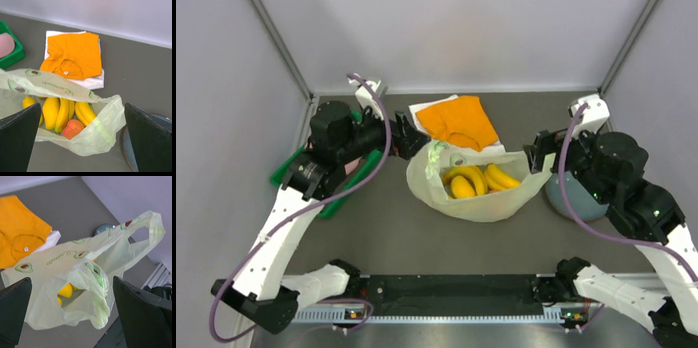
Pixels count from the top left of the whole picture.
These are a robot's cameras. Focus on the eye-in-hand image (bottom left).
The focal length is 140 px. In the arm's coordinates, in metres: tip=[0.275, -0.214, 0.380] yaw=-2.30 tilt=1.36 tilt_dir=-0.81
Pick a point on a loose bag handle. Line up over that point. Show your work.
Loose bag handle: pixel (92, 280)
Where the gripper would land: (43, 306)
Gap right in the picture: about 0.078 m
Gap up in the picture: about 0.044 m
Picture right, in the arm's axes = (cos(yaw), sin(yaw)) = (cos(-2.30), sin(-2.30)) = (-0.666, -0.746)
Picture up, in the arm's axes = (-sin(yaw), cos(yaw)) = (0.746, -0.666)
Move = gap right * picture right + gap up * picture up = 0.078 * (-0.666, -0.746) + 0.044 * (0.746, -0.666) = (-0.019, -0.087) m
Goal = tip + move = (0.275, -0.214) + (-0.019, -0.087) = (0.256, -0.301) m
Length of the move = sqrt((-0.019)^2 + (-0.087)^2) = 0.089 m
Lined up already (within 0.02 m)? 0.089 >= 0.02, so no
